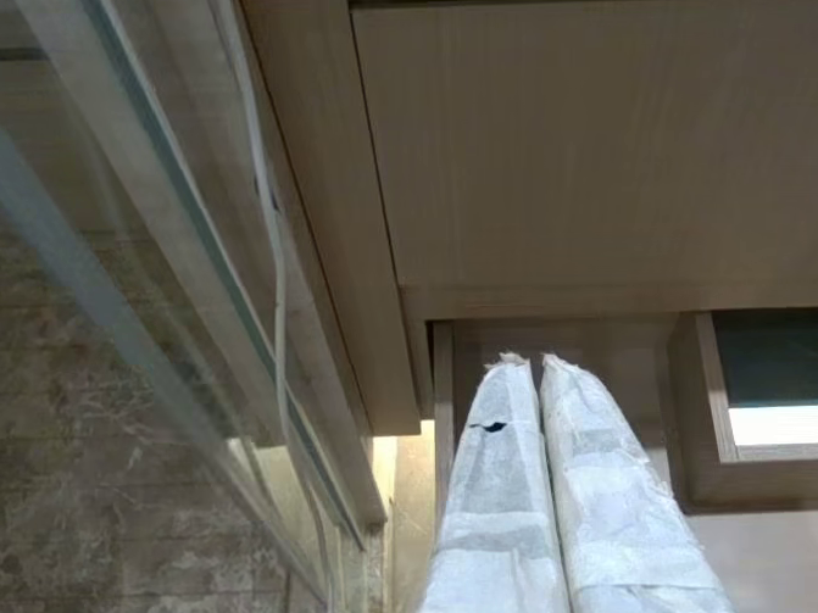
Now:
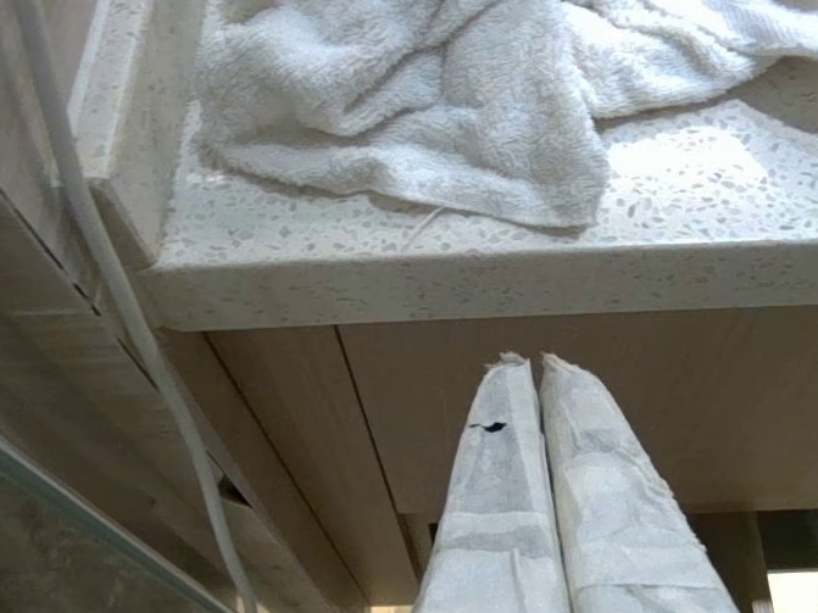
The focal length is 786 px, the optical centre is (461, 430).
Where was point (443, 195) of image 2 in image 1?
out of view
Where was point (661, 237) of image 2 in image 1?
out of view
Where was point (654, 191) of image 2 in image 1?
out of view
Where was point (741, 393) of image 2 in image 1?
[672, 136]
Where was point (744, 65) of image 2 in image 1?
out of view
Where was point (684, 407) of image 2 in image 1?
[626, 155]
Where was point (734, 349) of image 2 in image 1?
[659, 77]
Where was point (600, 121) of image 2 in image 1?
out of view
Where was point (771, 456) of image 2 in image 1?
[706, 225]
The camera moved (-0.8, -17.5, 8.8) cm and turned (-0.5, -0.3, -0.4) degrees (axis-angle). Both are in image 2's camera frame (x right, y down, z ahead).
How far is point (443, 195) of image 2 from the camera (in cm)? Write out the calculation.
Same point in image 1: out of view, so can't triangulate
Depth by eye ≈ 25.5 cm
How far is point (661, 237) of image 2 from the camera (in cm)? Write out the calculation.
Same point in image 1: out of view, so can't triangulate
Depth by eye ≈ 25.5 cm
